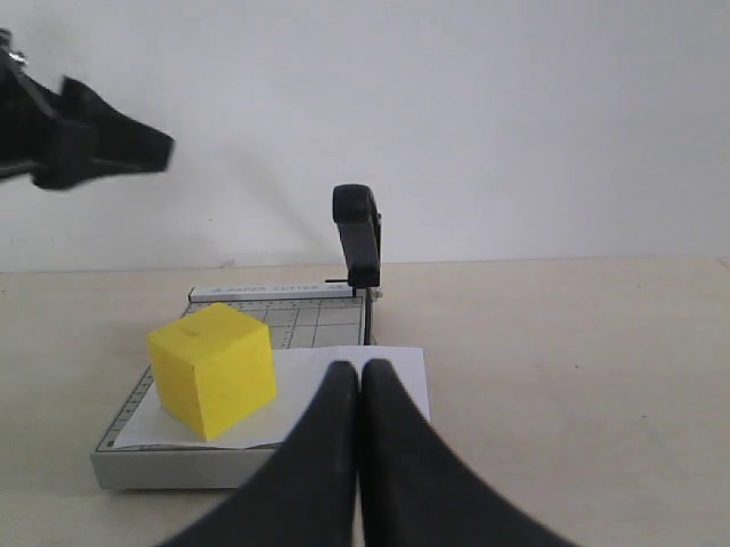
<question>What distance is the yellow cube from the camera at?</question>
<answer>Around 0.367 metres</answer>
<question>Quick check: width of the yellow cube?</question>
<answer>Around 0.090 metres</answer>
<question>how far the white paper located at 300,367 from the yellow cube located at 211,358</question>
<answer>Around 0.098 metres</answer>
